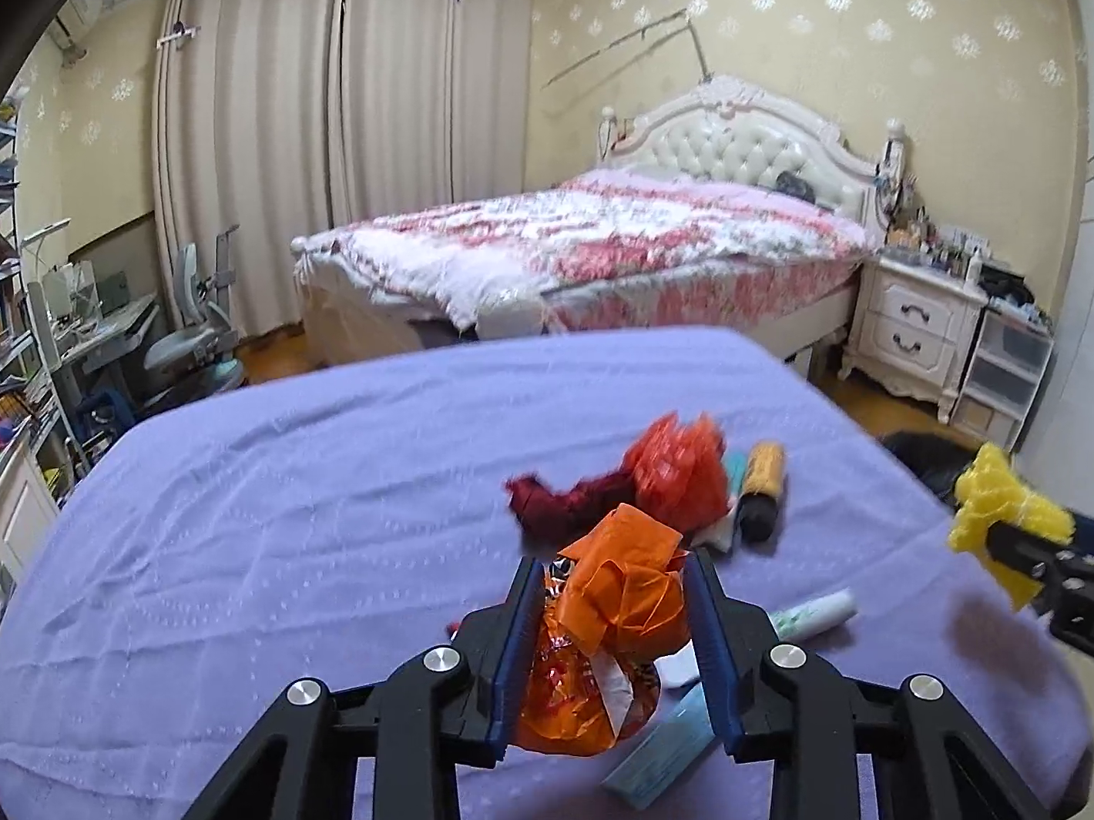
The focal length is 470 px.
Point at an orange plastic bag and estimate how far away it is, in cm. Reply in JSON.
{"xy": [676, 464], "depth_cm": 22.5}
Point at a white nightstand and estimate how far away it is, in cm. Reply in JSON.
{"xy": [916, 318], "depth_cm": 150.5}
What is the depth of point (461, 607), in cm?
20.5
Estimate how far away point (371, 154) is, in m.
2.086
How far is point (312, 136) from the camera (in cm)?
176.6
